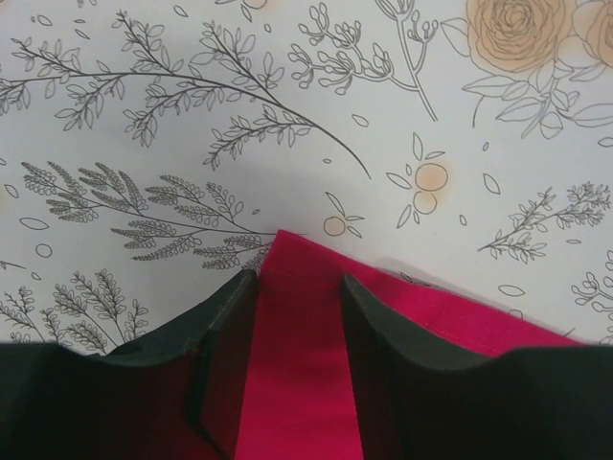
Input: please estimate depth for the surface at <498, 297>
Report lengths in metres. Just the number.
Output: 0.154
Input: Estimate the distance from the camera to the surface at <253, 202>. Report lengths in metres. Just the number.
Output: 0.146
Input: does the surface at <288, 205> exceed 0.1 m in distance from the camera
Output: yes
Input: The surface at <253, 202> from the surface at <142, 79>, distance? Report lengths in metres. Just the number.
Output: 0.061
